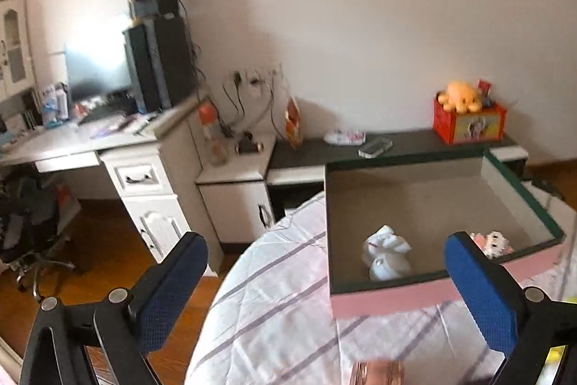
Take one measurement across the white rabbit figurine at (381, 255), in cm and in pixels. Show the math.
True size: about 5.3 cm
Opposite edges: (364, 262), (410, 245)
Size in the image = sqrt((410 - 364)^2 + (262 - 245)^2) = 49 px
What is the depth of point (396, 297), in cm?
24.4
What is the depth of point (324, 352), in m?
0.23
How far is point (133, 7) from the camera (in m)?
0.84
